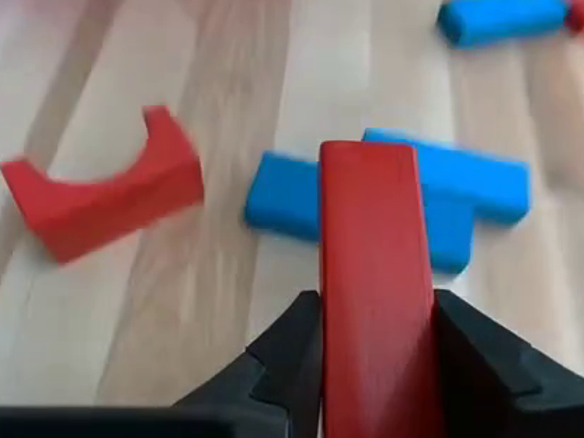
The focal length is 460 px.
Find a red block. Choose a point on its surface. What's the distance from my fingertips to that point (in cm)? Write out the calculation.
Where the fingertips would meet: at (367, 315), depth: about 10.9 cm
Red block: at (382, 416), depth: about 8.6 cm
Forward = object depth - fingertip depth = 8.6 - 10.9 = -2.3 cm
Right of the fingertips: about 0.1 cm
Down from the fingertips: about 1.5 cm
Straight-line distance = sqrt(forward^2 + right^2 + down^2) = sqrt((-2.3)^2 + 0.1^2 + 1.5^2) = 2.7 cm
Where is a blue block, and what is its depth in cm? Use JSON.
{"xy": [520, 11], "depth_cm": 25.8}
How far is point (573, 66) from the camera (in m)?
0.26
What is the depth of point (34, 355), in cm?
15.1
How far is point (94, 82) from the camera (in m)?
0.21
